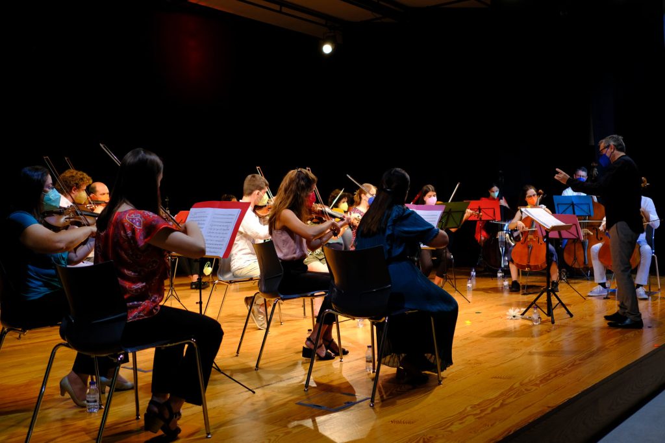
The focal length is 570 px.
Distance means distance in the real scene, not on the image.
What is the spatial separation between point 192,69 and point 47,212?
5099 mm

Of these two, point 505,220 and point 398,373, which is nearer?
point 398,373

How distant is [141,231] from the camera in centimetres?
220

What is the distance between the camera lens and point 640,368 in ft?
10.9

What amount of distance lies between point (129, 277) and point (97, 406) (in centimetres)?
90

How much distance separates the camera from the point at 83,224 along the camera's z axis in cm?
311

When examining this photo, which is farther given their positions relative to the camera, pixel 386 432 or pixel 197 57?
pixel 197 57

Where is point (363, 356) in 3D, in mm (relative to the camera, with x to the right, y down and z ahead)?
(203, 891, 3781)

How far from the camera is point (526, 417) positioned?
2.54 meters

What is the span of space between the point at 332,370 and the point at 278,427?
971mm

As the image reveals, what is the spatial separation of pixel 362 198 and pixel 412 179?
4.35 metres

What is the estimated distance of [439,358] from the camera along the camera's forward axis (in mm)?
3115

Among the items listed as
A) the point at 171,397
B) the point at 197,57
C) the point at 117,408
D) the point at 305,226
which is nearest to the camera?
the point at 171,397

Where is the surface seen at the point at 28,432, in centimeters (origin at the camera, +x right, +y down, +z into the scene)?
(-120, 83, 226)

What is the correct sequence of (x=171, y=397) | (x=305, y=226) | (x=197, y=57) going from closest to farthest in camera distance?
(x=171, y=397)
(x=305, y=226)
(x=197, y=57)

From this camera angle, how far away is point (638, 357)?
136 inches

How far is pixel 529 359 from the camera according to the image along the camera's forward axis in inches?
140

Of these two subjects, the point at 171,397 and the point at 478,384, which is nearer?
the point at 171,397

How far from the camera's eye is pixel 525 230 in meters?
6.13

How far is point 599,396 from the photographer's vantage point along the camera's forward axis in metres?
2.90

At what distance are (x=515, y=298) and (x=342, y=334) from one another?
2490 mm

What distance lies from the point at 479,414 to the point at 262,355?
1644mm

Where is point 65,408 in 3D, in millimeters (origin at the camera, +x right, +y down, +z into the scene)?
(-1325, 927, 2844)
